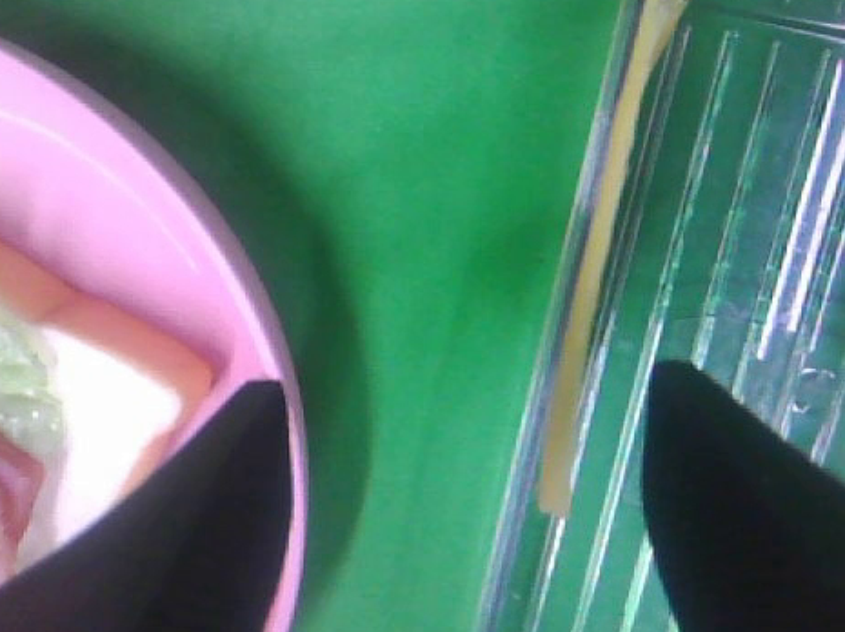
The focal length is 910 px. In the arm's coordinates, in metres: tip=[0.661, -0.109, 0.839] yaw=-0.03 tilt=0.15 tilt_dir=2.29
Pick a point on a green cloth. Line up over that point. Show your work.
Green cloth: at (349, 2)
Spot straight below the gripper: (486, 229)
Offset right in the image ≈ -0.033 m
Offset up in the image ≈ 0.052 m
Image right, in the arm's axes = (cos(yaw), sin(yaw)) = (cos(-0.03), sin(-0.03)) = (1.000, -0.030)
Image up, in the arm's axes = (-sin(yaw), cos(yaw)) = (0.030, 1.000)
Move = offset right * image right + offset up * image up = -0.033 * (1.000, -0.030) + 0.052 * (0.030, 1.000) = (-0.031, 0.053) m
Target = tip + move = (0.661, -0.109) + (-0.031, 0.053) = (0.630, -0.056) m
Length of the move = sqrt((-0.031)^2 + 0.053^2) = 0.061 m
Already lined up (within 0.02 m)? 0.061 >= 0.02, so no
